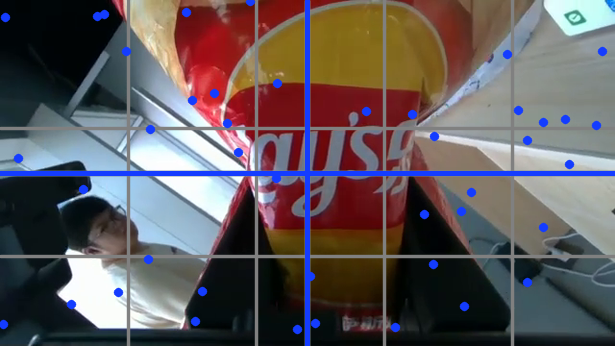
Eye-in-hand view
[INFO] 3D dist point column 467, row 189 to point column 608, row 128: 127.3 centimetres.
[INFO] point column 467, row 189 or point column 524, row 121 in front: Point column 524, row 121.
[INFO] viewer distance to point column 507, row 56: 44.8 centimetres.
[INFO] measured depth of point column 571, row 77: 31.4 centimetres.
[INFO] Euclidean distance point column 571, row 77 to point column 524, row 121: 5.6 centimetres.
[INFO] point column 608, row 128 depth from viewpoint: 24.0 centimetres.
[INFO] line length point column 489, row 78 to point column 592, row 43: 15.0 centimetres.
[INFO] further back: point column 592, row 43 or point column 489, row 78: Point column 489, row 78.
